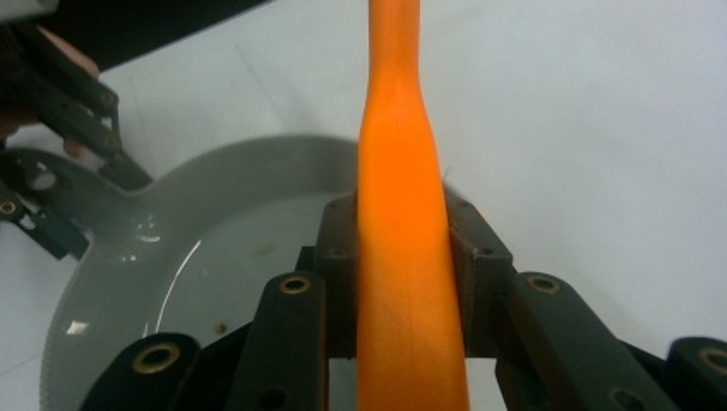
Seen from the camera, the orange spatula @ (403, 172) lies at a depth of 10 centimeters.
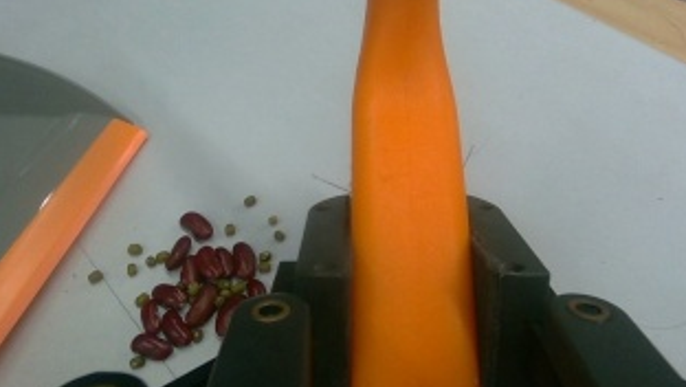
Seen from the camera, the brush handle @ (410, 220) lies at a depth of 9 centimeters.
